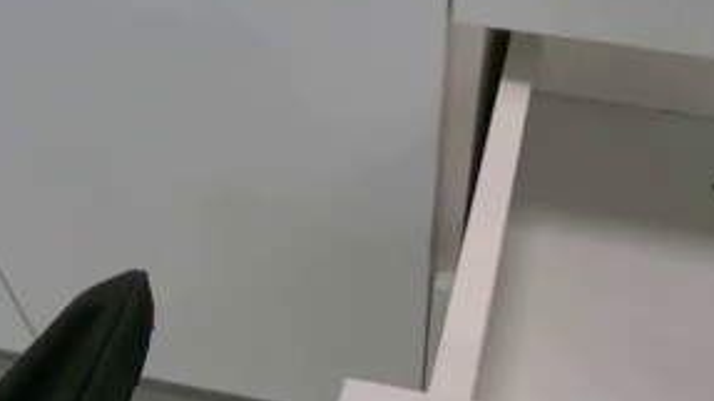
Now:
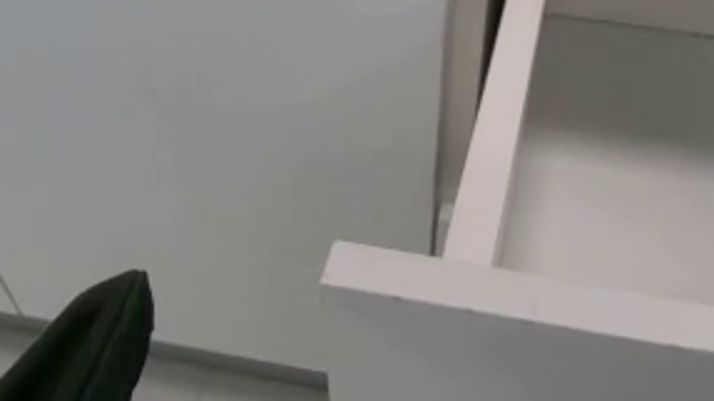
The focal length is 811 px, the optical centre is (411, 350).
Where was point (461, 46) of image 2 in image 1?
[453, 148]
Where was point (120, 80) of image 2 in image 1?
[147, 166]
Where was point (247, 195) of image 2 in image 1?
[260, 263]
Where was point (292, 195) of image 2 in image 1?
[301, 265]
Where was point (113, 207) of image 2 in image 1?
[137, 270]
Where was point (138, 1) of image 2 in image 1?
[165, 103]
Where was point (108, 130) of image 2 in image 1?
[134, 206]
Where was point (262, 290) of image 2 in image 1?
[273, 342]
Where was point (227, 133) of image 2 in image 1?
[243, 212]
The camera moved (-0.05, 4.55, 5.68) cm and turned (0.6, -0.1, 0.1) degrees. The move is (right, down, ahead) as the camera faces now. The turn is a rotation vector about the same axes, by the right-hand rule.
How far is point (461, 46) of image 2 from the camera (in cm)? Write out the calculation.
Same point in image 1: (453, 148)
Lens distortion: small
Without the rotation = (453, 148) rotated by (-0.6, 0.1, -0.1) degrees = (454, 157)
Shift in y = 157 - 46 = 111 px
Pixels from centre = 157 - 350 = -193 px
Depth = (focal length * move down - pixels from centre * move ahead) / shift = (811 * 4.55 - (-193) * 5.68) / 111 = (3690.05 - (-1096.24)) / 111 = 4786.29 / 111 = 43.1 cm
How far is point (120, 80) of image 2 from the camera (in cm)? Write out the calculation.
Same point in image 1: (147, 166)
Lens distortion: small
Without the rotation = (147, 166) rotated by (-0.6, 0.1, -0.1) degrees = (149, 175)
Shift in y = 175 - 80 = 95 px
Pixels from centre = 175 - 350 = -175 px
Depth = (focal length * move down - pixels from centre * move ahead) / shift = (811 * 4.55 - (-175) * 5.68) / 95 = (3690.05 - (-994)) / 95 = 4684.05 / 95 = 49.3 cm
